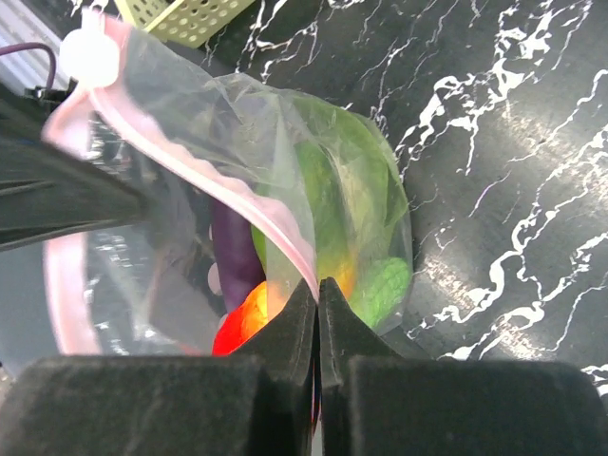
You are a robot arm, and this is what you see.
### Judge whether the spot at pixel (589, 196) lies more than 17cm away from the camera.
Yes

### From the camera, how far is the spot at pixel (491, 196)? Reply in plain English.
Somewhere near 36.7cm.

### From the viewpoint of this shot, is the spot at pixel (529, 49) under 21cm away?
No

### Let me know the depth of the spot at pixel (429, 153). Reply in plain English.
38.5cm from the camera.

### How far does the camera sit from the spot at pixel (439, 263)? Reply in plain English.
39.3cm, roughly.

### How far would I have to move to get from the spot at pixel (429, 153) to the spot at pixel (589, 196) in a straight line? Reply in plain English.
~13.9cm

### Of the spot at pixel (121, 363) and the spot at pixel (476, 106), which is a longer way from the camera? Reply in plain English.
The spot at pixel (476, 106), I'd say.

